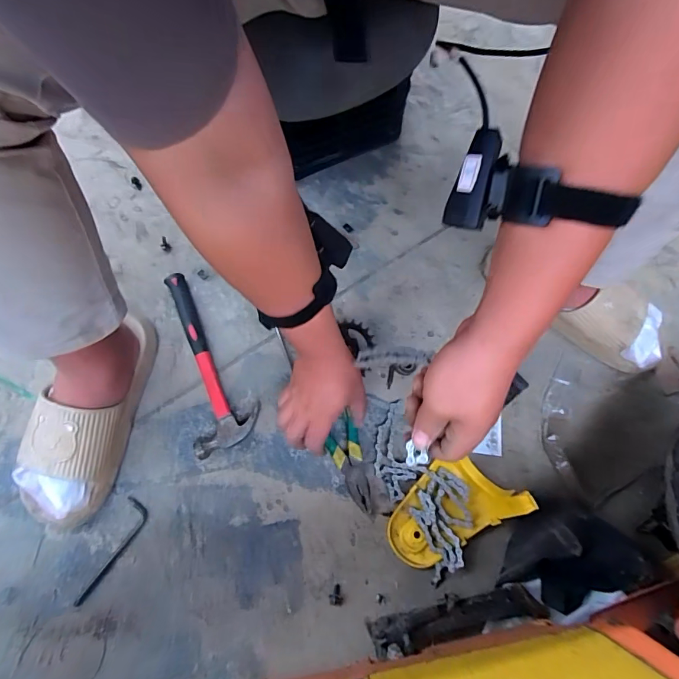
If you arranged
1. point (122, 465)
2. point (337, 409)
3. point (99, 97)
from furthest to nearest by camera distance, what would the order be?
point (122, 465), point (337, 409), point (99, 97)

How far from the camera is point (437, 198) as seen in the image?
2.427ft

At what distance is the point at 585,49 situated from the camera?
0.230 meters

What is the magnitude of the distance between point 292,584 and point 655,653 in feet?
1.194

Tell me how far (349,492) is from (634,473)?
0.390m

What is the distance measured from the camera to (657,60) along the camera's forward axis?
210 mm

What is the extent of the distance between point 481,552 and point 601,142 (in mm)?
507

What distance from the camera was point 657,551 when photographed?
51.5 cm

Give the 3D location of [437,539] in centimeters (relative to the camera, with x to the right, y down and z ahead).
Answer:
(12.2, 25.0, 52.1)

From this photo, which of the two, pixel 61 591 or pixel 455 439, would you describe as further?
pixel 61 591

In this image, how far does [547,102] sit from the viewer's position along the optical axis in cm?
25.7

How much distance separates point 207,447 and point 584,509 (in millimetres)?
497

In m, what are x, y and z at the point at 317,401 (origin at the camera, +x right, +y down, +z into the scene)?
(-0.026, 0.072, 0.488)

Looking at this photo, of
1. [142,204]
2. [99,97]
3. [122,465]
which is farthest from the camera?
[142,204]

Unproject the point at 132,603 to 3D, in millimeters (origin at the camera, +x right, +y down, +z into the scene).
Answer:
(-249, 317, 502)

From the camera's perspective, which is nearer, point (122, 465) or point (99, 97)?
point (99, 97)

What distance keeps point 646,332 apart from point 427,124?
0.522 m

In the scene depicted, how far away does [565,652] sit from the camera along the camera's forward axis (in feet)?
0.995

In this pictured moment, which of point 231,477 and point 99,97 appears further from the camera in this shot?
point 231,477

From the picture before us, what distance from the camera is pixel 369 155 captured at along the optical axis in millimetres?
756

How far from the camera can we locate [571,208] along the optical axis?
0.262m

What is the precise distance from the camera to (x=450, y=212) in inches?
12.71

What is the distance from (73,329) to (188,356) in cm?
21.2
